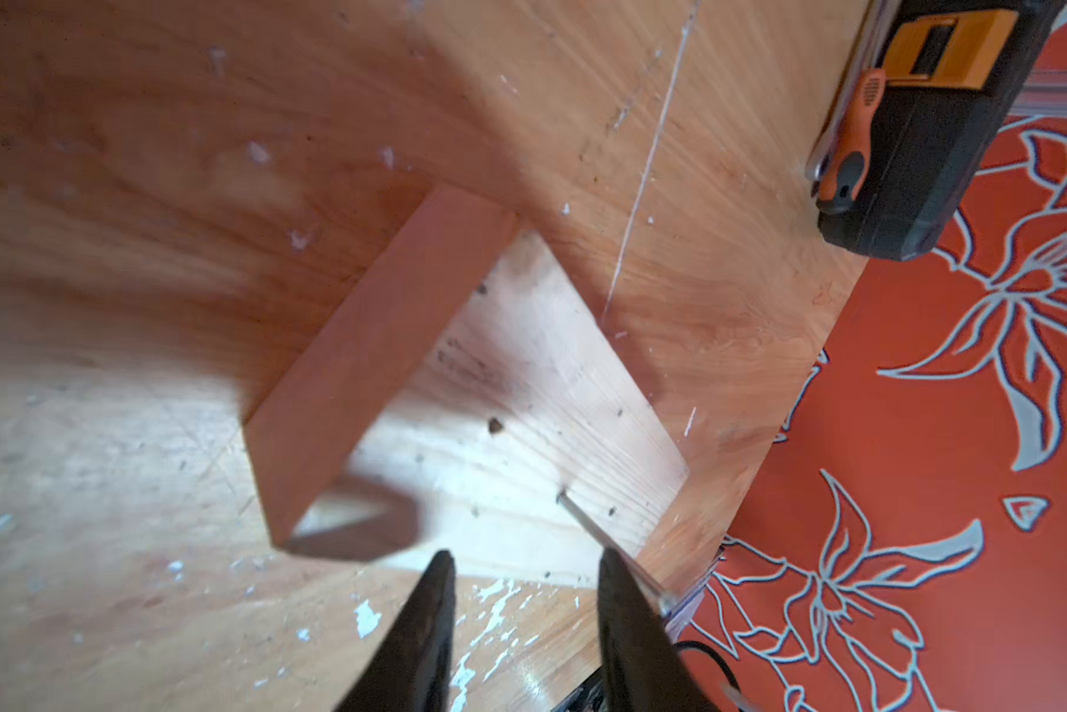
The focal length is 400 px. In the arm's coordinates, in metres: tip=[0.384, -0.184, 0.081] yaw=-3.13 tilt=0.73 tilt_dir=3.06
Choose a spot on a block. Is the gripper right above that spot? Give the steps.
Block: pixel (523, 383)
Going straight down, the gripper lands at: (473, 508)
Error right in the image: about 0.017 m
Error up in the image: about 0.031 m
Image right, in the arm's axes = (cos(yaw), sin(yaw)) = (cos(-3.13), sin(-3.13)) = (-1.000, -0.012)
Image up, in the arm's axes = (-sin(yaw), cos(yaw)) = (0.012, -1.000)
Move = error right * image right + error up * image up = 0.017 * (-1.000, -0.012) + 0.031 * (0.012, -1.000) = (-0.017, -0.031) m
Target = tip + move = (0.384, -0.184) + (-0.017, -0.031) = (0.367, -0.215) m
Length of the move = sqrt((-0.017)^2 + (-0.031)^2) = 0.035 m
Lined up (within 0.02 m)? 0.035 >= 0.02, so no
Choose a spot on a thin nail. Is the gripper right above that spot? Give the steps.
Thin nail: pixel (592, 525)
Going straight down, the gripper lands at: (473, 508)
Error right in the image: about 0.048 m
Error up in the image: about -0.047 m
Image right, in the arm's axes = (cos(yaw), sin(yaw)) = (cos(-3.13), sin(-3.13)) = (-1.000, -0.012)
Image up, in the arm's axes = (-sin(yaw), cos(yaw)) = (0.012, -1.000)
Move = error right * image right + error up * image up = 0.048 * (-1.000, -0.012) + (-0.047) * (0.012, -1.000) = (-0.049, 0.046) m
Target = tip + move = (0.384, -0.184) + (-0.049, 0.046) = (0.335, -0.138) m
Length of the move = sqrt((-0.049)^2 + 0.046^2) = 0.067 m
Lined up (within 0.02 m)? 0.067 >= 0.02, so no
